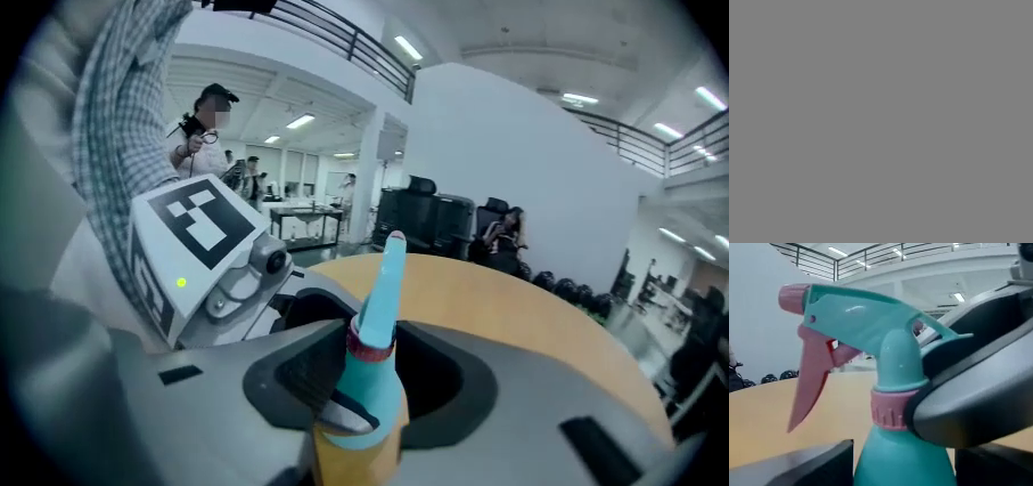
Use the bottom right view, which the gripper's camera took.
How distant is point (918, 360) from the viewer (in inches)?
2.74

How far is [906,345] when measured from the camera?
6.8cm

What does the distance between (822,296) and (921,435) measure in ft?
0.273

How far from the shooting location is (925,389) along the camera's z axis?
2.43 inches

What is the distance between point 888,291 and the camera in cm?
395.0

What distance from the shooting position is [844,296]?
0.264 feet

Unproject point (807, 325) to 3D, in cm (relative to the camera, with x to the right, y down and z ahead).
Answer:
(-4.2, -2.2, 9.0)

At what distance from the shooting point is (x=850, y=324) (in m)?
0.081

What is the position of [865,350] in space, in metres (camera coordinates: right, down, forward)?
(-0.007, -0.007, 0.080)

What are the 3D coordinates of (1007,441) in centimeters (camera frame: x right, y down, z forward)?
(19.6, 12.6, 20.2)

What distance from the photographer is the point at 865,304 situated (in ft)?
0.253

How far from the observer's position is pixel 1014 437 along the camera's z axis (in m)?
0.207

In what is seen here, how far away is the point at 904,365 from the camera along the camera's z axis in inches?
2.67
